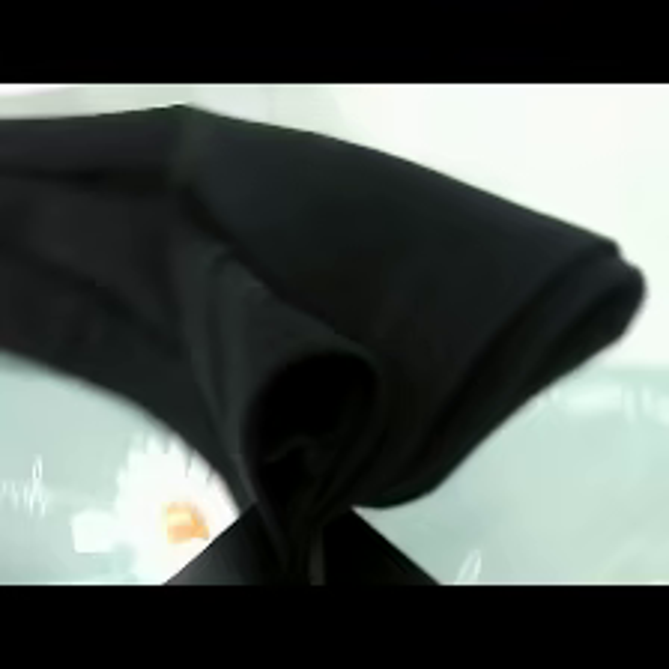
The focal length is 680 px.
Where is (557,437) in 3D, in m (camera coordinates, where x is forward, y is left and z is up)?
(0.317, -0.123, -0.031)

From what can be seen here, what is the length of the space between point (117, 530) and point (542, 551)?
28.2 cm

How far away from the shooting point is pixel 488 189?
0.988ft

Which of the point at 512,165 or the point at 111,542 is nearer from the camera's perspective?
the point at 512,165

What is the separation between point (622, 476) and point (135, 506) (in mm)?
300

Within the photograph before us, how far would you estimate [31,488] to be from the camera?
1.531 ft

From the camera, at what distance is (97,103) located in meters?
0.40

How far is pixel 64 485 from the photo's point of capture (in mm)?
466

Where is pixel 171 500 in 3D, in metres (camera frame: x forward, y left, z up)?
(0.445, 0.077, -0.084)

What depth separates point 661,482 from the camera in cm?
30.0

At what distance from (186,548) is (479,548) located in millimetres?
195

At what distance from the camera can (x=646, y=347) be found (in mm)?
287

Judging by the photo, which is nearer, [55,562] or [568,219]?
[568,219]

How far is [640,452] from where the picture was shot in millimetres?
301

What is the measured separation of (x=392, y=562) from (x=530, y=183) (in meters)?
0.21

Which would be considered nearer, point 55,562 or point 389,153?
point 389,153

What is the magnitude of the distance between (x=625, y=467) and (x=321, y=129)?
21.1 cm

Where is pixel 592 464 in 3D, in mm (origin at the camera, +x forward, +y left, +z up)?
(313, -138, -42)

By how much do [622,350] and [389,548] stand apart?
19.0cm

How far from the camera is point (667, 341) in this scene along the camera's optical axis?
0.28 metres

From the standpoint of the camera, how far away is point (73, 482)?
1.521 ft
